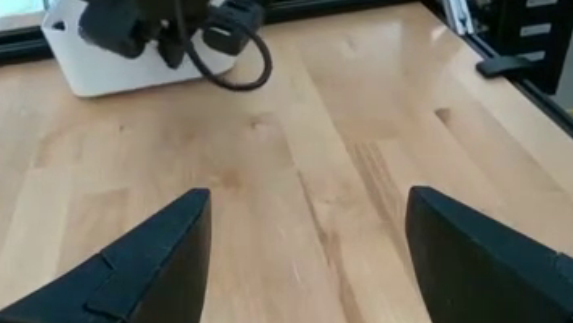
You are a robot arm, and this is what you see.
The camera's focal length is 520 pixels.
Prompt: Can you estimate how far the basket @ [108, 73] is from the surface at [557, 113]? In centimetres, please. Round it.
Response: 43

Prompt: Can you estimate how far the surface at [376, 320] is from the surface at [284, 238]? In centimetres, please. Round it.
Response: 9

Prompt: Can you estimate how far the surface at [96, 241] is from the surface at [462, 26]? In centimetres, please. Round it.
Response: 47

